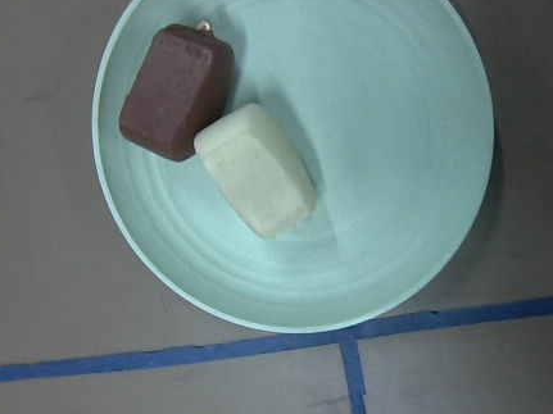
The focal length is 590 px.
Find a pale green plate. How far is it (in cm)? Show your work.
Location: (350, 44)
Opposite edges: (93, 127), (492, 127)
Span in the image = 492 − 93 = 399 px
Actual span ≈ 19.8 cm
Distance = focal length × actual span / span in the image = 590 × 19.8 / 399 = 29.3 cm
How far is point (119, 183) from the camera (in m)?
0.31
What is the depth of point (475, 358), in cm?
32.8
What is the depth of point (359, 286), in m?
0.32
